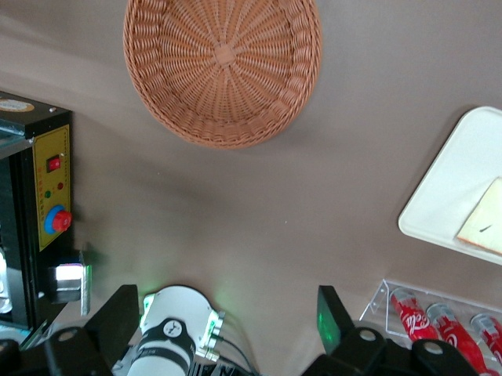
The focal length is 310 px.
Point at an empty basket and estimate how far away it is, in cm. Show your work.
Pixel: (223, 67)
Edges: (129, 74), (318, 74)
Apparent size = 318 - 129 = 189 px
Real size ≈ 29.0 cm
Depth = focal length * real size / apparent size = 310 * 29.0 / 189 = 47.6 cm
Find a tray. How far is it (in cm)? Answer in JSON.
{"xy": [450, 197], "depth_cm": 57.8}
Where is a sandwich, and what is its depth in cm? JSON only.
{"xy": [485, 227], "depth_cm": 60.0}
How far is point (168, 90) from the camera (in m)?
0.52
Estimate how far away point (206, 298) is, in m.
0.74
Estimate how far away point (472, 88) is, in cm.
49.5
